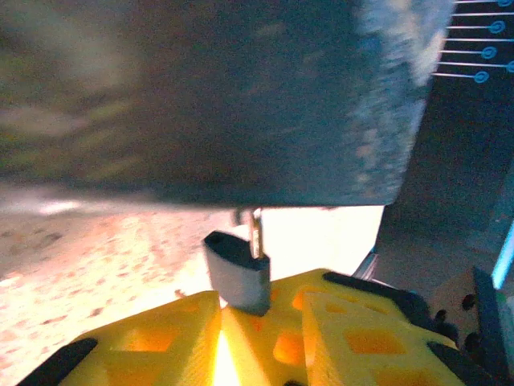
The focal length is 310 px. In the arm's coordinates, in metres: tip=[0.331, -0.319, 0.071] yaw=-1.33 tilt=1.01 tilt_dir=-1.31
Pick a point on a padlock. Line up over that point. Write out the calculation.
Padlock: at (238, 273)
Where the gripper would land: (213, 284)
Error right in the image: about 0.003 m
Error up in the image: about 0.005 m
Image right, in the arm's axes = (cos(yaw), sin(yaw)) = (cos(-1.33), sin(-1.33)) = (0.238, -0.971)
Image up, in the arm's axes = (-sin(yaw), cos(yaw)) = (0.971, 0.238)
Move = error right * image right + error up * image up = 0.003 * (0.238, -0.971) + 0.005 * (0.971, 0.238) = (0.006, -0.002) m
Goal = tip + move = (0.331, -0.319) + (0.006, -0.002) = (0.337, -0.321) m
Length of the move = sqrt(0.006^2 + (-0.002)^2) = 0.006 m
Lined up before the move (within 0.02 m)? 0.006 < 0.02, so yes
